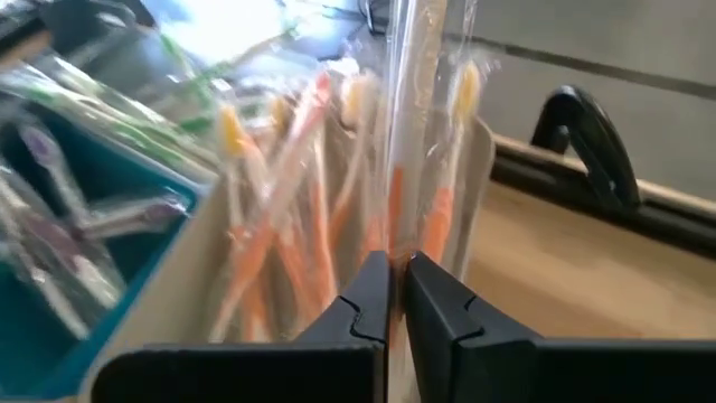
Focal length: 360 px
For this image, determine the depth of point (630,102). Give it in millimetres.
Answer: 1369 millimetres
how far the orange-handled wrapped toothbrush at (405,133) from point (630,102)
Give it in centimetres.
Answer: 166.2 centimetres
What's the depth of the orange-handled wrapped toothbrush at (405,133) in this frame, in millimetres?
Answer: 94 millimetres
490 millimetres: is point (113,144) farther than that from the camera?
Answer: No
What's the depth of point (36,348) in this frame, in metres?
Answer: 0.218 metres
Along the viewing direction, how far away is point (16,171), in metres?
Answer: 0.238 metres
